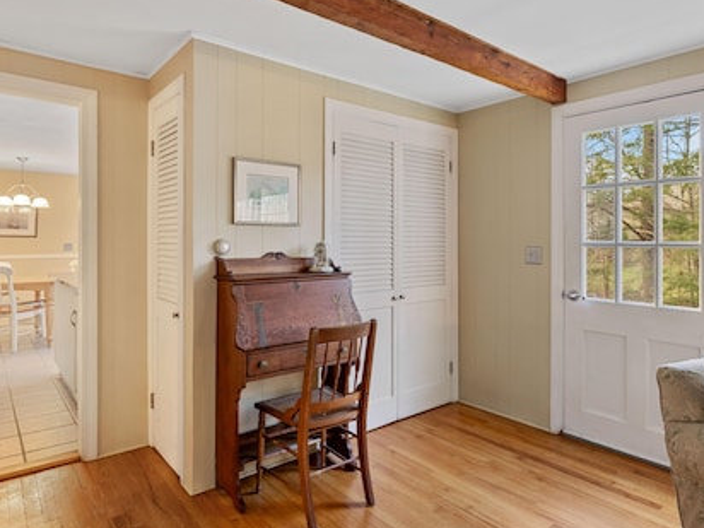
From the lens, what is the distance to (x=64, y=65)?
2.64m

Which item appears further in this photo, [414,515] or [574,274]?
[574,274]

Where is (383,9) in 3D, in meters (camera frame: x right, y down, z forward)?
(0.13, -1.08, 2.00)

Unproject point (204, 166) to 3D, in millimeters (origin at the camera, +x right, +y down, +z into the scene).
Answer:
(-733, -487, 2394)

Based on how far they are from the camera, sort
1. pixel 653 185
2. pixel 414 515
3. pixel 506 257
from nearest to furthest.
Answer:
pixel 414 515
pixel 653 185
pixel 506 257

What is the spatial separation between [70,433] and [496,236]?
10.2 ft

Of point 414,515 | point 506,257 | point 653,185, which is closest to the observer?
point 414,515

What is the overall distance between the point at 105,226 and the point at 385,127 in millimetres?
1825

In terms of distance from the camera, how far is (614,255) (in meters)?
2.87

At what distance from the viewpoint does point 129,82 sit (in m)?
2.85

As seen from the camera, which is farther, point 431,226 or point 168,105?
point 431,226

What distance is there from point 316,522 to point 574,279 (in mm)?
2049

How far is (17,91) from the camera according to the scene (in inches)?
99.0

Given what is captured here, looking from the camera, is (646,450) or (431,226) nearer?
(646,450)

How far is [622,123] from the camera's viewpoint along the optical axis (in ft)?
9.14

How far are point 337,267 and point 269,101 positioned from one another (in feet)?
3.30

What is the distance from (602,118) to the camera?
288 centimetres

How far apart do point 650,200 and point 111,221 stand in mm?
3068

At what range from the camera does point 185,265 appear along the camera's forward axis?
2.44 metres

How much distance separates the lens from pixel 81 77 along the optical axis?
2.69 m

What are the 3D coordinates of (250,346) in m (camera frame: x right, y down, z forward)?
(-0.47, 0.37, 2.25)

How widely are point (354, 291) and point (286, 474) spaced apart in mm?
1107

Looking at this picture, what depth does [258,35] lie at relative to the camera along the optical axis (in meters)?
2.36
